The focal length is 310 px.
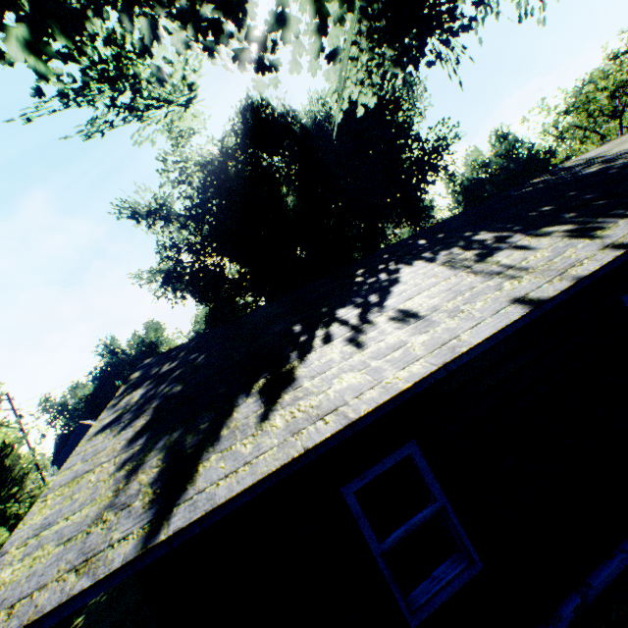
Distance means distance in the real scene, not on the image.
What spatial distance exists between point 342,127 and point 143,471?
2235 cm

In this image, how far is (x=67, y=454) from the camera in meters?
51.3

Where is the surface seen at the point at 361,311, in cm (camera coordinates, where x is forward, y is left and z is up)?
(472, -72, 4)

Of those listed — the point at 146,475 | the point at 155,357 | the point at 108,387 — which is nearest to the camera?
the point at 146,475

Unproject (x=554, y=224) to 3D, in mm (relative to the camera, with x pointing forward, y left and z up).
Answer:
(4969, -3812, 1421)

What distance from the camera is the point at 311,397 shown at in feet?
9.43

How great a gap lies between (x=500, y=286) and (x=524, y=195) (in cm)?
705

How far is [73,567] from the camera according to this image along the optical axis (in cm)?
204

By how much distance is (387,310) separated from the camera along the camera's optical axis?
430cm

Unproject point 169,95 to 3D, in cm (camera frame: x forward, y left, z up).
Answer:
(1061, 489, 738)

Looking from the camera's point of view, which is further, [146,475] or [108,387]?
[108,387]

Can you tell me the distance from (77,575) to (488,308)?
3821 millimetres

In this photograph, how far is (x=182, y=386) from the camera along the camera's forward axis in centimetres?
481

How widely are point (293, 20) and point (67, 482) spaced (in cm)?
561

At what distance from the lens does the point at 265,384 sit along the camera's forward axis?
360 centimetres

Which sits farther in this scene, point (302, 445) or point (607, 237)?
point (607, 237)

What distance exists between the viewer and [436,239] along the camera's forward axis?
307 inches

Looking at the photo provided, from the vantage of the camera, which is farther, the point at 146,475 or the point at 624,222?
the point at 624,222

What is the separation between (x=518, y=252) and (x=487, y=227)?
2.78 metres

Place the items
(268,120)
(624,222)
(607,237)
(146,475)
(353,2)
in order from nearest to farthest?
(146,475) < (353,2) < (607,237) < (624,222) < (268,120)

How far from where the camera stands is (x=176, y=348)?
802 cm

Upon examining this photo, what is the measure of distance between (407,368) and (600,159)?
11520 millimetres

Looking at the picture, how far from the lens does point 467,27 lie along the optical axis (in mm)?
7301
